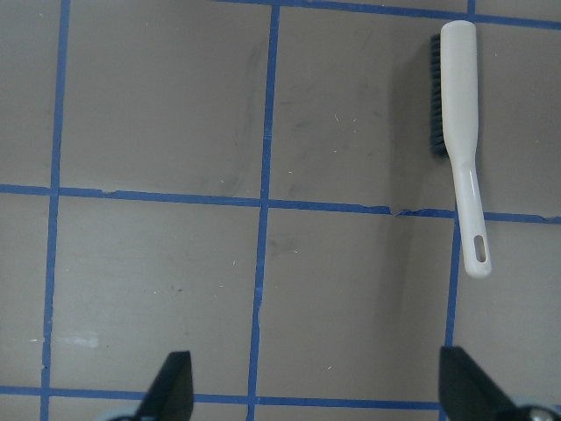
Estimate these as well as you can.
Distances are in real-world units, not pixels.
Q: How far is pixel (330, 253) to pixel (307, 160)?
A: 11.4 cm
Q: Depth reading at pixel (372, 361)?
A: 49.9 cm
Q: If I'm looking through this camera, how far away is pixel (297, 315)?
A: 49.2 cm
Q: What's the straight distance from pixel (372, 361) over to pixel (15, 43)?
A: 56.2 cm
